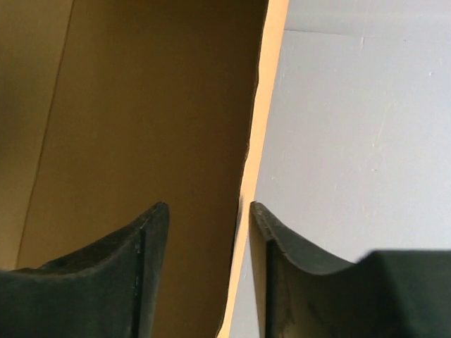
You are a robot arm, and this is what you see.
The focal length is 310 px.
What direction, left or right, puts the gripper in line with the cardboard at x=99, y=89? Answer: left
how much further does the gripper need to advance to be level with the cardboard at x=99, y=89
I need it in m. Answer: 0.111
